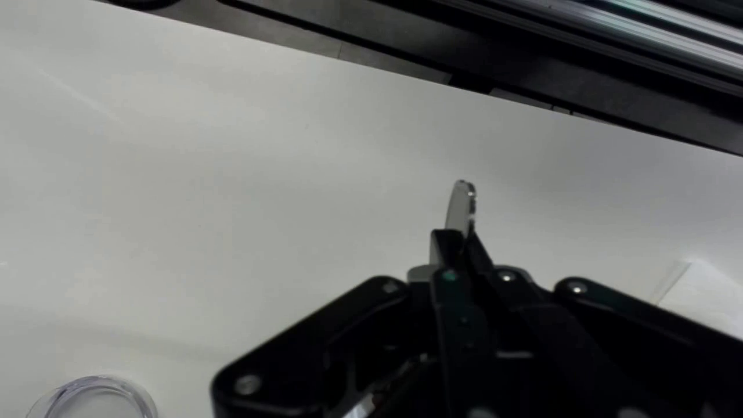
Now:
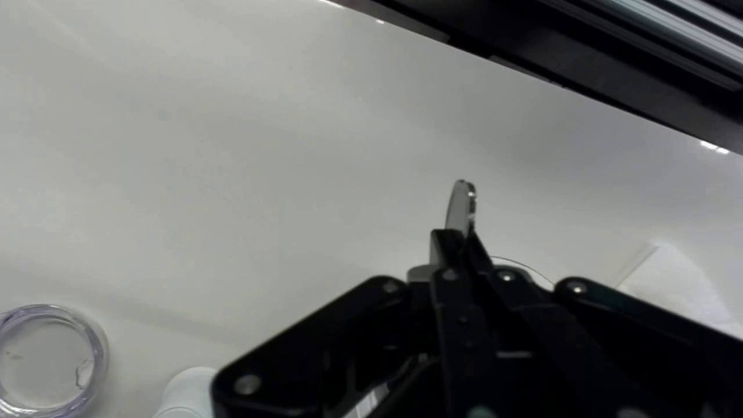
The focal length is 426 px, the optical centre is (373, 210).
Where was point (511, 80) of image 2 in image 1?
[518, 114]
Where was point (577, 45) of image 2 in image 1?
[580, 71]
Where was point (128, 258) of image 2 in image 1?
[168, 323]
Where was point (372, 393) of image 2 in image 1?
moved
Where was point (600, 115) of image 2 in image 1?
[611, 137]
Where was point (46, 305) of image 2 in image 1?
[95, 377]
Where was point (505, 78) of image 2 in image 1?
[512, 112]
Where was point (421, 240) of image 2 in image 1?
hidden
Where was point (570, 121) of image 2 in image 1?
[582, 146]
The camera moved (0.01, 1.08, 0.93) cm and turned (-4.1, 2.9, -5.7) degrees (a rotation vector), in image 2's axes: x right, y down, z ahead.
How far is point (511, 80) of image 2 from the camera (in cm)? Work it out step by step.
In image 1: (518, 114)
Lens distortion: small
Without the rotation = (518, 114) rotated by (4.1, -2.9, 5.7) degrees = (507, 97)
Shift in y = 97 - 80 = 17 px
Pixels from centre = 97 - 210 = -113 px
Depth = (focal length * move down - pixels from centre * move ahead) / shift = (426 * 1.08 - (-113) * 0.93) / 17 = (460.08 - (-105.09)) / 17 = 565.17 / 17 = 33.2 cm
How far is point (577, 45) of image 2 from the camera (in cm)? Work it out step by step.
In image 1: (580, 71)
Lens distortion: small
Without the rotation = (580, 71) rotated by (4.1, -2.9, 5.7) degrees = (573, 61)
Shift in y = 61 - 45 = 16 px
Pixels from centre = 61 - 210 = -149 px
Depth = (focal length * move down - pixels from centre * move ahead) / shift = (426 * 1.08 - (-149) * 0.93) / 16 = (460.08 - (-138.57)) / 16 = 598.65 / 16 = 37.4 cm
